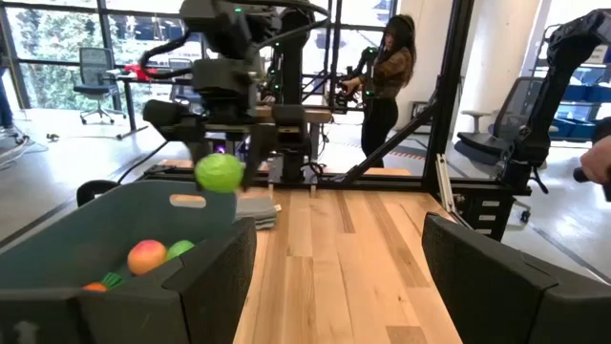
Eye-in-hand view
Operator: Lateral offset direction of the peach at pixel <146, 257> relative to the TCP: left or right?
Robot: left
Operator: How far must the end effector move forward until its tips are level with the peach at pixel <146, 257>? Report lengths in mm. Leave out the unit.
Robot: 267
